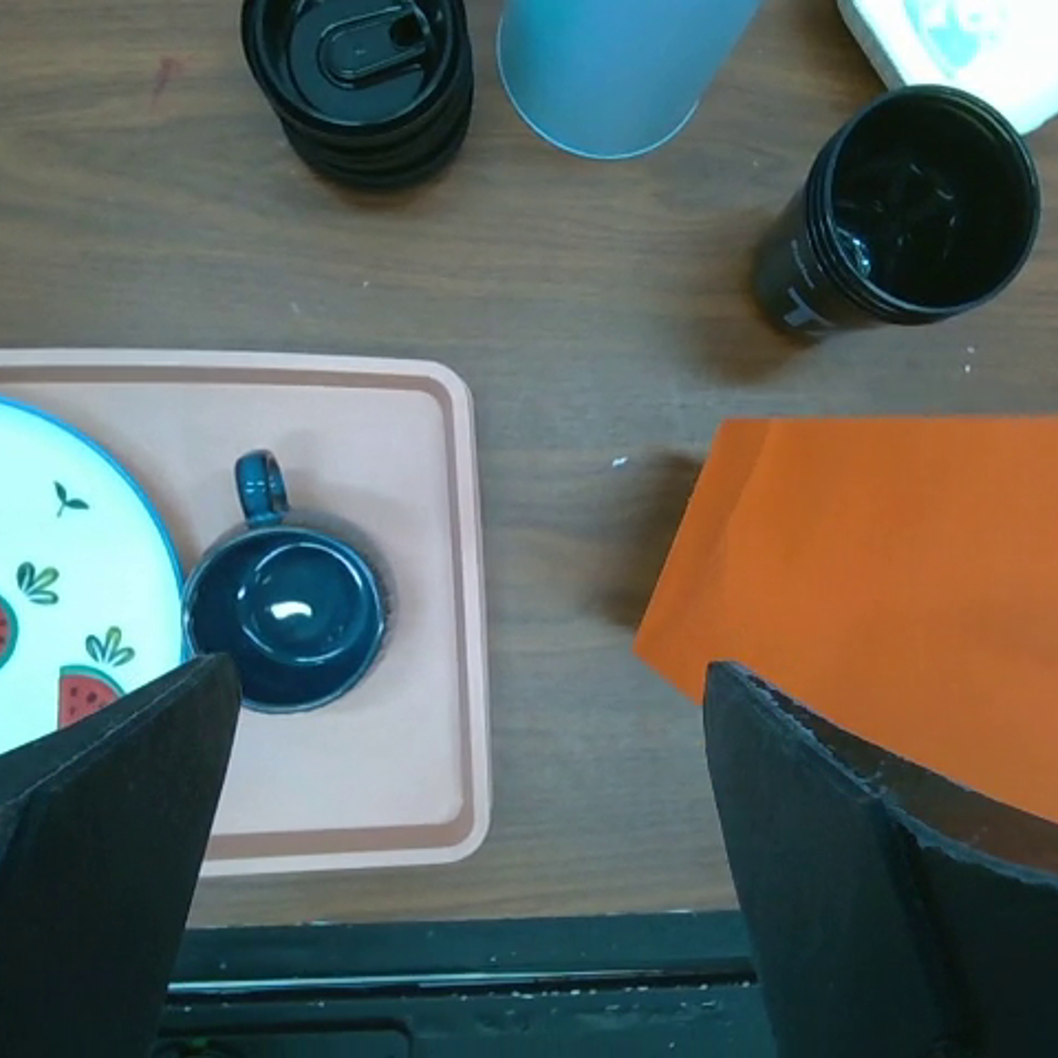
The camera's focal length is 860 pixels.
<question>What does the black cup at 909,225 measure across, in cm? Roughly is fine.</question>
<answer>About 9 cm</answer>
